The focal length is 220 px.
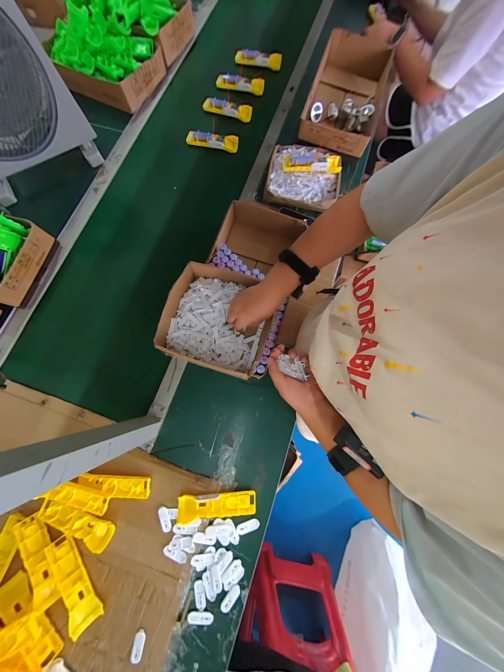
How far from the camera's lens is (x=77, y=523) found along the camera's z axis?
0.458 m

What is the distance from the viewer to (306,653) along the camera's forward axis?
0.704 meters

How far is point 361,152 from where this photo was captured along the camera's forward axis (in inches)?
26.19

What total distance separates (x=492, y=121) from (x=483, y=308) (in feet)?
0.531

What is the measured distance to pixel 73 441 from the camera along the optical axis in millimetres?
288

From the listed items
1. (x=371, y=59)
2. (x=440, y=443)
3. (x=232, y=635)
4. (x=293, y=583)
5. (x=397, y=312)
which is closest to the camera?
(x=440, y=443)

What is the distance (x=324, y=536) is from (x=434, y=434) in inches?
50.31

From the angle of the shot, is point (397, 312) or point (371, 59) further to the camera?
point (371, 59)

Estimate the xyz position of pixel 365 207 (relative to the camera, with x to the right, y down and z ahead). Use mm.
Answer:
(160, -181, 313)

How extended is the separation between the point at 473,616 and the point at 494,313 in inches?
10.76

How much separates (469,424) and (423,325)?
0.262 ft

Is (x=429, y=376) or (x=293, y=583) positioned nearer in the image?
(x=429, y=376)

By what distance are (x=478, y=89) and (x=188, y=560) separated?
5.136 ft

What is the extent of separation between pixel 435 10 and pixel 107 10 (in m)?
1.177

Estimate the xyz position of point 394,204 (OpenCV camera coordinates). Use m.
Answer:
(0.177, -0.164, 0.277)

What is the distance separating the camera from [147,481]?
482mm

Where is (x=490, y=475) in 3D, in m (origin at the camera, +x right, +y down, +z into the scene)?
(0.162, 0.095, 0.151)

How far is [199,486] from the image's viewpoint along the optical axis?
0.491 metres

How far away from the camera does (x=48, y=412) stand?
0.526m

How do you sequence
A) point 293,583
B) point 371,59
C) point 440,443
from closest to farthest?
1. point 440,443
2. point 371,59
3. point 293,583

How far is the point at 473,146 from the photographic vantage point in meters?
0.194

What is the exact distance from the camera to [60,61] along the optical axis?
69.5cm
